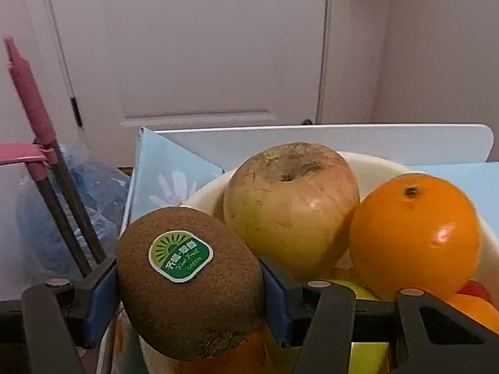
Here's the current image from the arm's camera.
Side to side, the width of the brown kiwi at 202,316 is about 4.6 centimeters.
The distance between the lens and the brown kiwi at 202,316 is 12.2 centimeters.
